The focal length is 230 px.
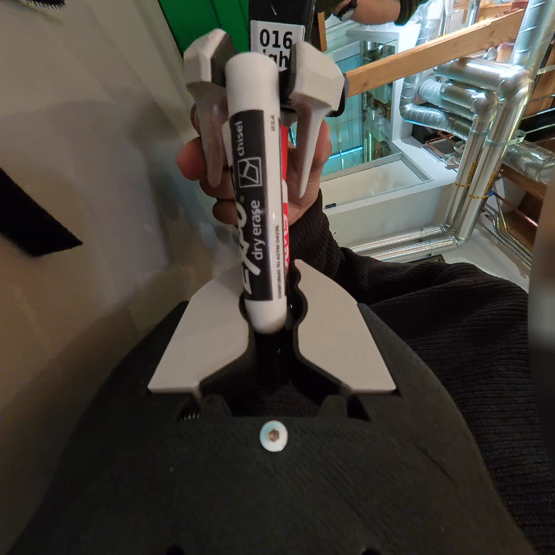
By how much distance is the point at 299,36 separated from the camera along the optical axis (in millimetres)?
168

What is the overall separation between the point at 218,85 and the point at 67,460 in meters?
0.112

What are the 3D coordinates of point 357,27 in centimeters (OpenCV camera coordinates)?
(135.5, -423.1, 394.7)

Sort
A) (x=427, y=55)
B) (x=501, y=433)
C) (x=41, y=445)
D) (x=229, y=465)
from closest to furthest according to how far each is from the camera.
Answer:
(x=229, y=465), (x=41, y=445), (x=501, y=433), (x=427, y=55)

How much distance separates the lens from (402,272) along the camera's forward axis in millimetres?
361

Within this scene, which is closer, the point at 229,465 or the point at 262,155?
the point at 229,465

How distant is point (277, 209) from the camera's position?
0.086 m

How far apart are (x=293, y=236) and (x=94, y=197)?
0.198 meters

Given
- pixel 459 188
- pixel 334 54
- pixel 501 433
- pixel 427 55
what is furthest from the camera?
pixel 334 54

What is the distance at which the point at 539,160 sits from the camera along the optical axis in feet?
6.213

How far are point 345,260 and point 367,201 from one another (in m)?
2.961

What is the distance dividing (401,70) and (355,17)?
1859 millimetres

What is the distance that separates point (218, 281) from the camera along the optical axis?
106 millimetres

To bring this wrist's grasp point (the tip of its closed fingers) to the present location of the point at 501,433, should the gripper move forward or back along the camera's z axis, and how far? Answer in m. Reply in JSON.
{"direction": "forward", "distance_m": 0.066}

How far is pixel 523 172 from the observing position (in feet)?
6.677

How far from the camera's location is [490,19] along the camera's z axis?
200.3 centimetres

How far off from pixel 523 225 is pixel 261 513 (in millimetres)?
3922

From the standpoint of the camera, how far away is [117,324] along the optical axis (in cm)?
10.9

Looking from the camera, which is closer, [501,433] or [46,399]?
[46,399]

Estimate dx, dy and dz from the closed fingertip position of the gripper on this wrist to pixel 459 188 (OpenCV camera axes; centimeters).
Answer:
(201.6, -97.5, 243.3)

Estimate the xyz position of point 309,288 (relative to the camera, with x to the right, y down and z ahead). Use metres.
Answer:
(0.014, 0.005, 0.102)

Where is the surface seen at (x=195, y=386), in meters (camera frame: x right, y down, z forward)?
(-0.022, 0.030, 0.063)

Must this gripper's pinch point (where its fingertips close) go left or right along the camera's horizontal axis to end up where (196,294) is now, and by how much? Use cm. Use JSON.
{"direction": "left", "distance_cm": 3.2}

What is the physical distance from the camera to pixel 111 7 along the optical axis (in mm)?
155

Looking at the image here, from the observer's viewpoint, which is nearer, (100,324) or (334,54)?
(100,324)

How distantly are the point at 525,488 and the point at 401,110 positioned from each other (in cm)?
439.1

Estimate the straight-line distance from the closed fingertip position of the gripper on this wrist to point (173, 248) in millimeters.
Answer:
76
